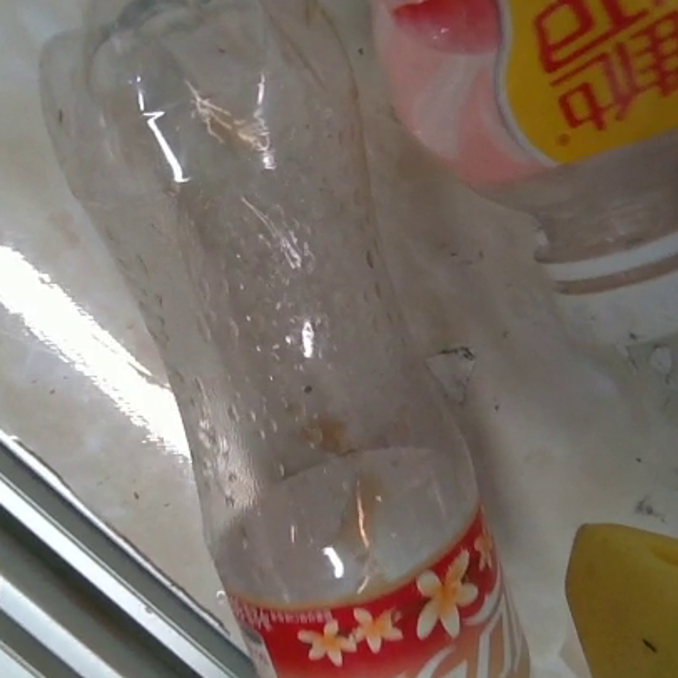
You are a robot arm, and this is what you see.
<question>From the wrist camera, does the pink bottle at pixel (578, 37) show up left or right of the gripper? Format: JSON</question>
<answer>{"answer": "right"}</answer>
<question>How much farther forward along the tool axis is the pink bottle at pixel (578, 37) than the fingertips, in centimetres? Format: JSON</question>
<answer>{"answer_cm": 4}</answer>
